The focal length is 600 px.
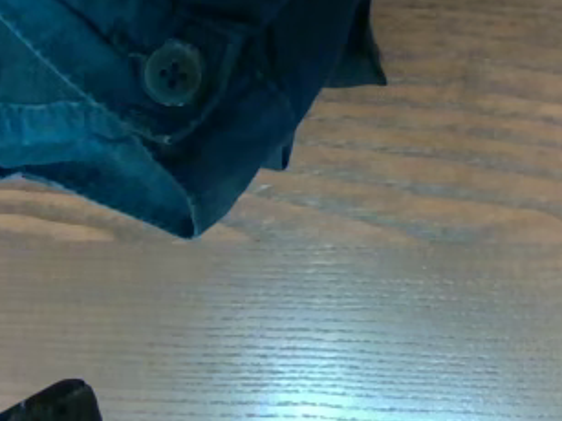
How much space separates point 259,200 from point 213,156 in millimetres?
106

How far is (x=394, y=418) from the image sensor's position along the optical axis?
0.872 feet

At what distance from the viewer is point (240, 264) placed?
0.891 ft

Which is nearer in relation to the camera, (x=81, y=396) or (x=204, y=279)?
(x=81, y=396)

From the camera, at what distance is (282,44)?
0.168 m

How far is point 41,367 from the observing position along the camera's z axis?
0.289 meters

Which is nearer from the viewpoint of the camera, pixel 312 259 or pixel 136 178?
pixel 136 178

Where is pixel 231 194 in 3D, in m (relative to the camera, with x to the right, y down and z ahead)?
(-0.013, -0.004, 0.169)

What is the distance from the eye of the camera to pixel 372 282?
263mm

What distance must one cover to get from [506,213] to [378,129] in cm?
6.8

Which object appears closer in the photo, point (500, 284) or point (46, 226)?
point (500, 284)

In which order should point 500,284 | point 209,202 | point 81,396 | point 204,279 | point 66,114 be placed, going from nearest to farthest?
point 81,396
point 209,202
point 66,114
point 500,284
point 204,279

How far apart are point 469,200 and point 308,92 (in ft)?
0.377

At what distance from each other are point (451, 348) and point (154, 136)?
0.169 meters

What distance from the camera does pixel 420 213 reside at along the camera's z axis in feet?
0.845

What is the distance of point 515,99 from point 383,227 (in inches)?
3.20

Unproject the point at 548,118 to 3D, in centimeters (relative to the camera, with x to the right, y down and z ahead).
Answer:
(11.8, -4.1, 24.6)

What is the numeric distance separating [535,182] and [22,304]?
0.235m

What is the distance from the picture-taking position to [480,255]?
25.5cm

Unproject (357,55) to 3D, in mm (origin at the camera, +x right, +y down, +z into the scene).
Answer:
(32, -63, 239)

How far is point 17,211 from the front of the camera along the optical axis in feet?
0.936

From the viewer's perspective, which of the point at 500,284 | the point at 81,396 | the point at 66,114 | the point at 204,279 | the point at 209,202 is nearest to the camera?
the point at 81,396

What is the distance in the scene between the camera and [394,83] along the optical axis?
25.5cm
